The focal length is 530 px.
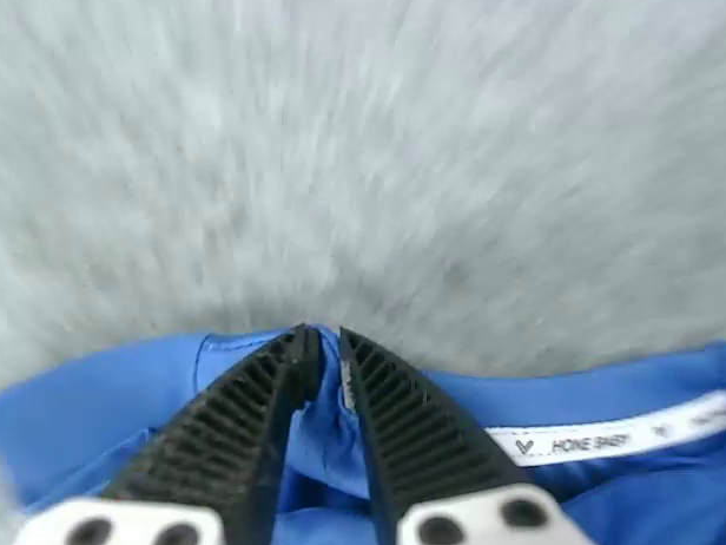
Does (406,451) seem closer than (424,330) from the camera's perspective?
Yes

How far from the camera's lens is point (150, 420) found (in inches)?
5.72

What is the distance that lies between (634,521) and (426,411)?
92 mm

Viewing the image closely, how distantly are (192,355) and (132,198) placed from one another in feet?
0.19

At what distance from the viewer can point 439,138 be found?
0.16m

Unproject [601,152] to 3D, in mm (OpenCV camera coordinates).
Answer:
(68, -34, 154)

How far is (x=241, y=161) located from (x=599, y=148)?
0.10m

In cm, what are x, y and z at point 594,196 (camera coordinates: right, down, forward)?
(6.7, -2.2, 15.7)

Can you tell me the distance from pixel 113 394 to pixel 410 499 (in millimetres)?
98

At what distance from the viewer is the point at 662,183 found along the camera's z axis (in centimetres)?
15.5

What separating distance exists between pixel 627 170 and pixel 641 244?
2.2cm

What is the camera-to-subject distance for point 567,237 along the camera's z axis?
0.16m

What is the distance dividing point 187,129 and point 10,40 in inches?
2.41

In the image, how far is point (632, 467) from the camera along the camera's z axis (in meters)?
0.16

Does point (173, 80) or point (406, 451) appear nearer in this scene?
point (406, 451)

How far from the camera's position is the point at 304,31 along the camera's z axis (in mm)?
154

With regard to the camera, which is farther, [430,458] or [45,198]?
[45,198]

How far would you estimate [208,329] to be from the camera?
0.579 feet

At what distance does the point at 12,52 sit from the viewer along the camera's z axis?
16.3cm

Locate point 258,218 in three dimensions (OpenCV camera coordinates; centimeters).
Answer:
(-3.3, -1.7, 16.7)

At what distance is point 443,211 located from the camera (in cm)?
16.2
